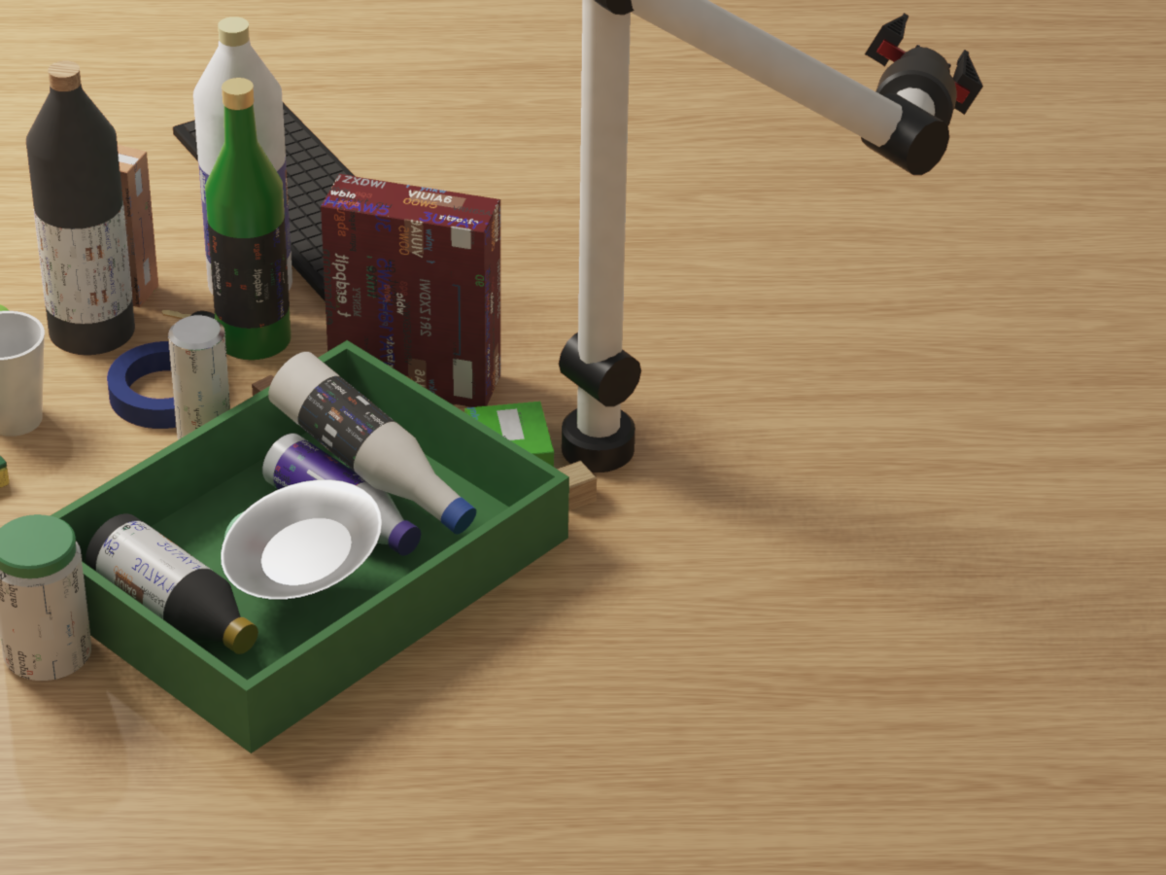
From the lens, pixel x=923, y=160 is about 2.69 m away.
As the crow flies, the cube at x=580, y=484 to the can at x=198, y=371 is 0.38 m.
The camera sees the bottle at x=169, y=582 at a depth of 2.69 m.
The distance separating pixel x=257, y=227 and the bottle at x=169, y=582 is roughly 0.43 m.
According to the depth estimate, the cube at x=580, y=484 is 2.86 m from the camera.
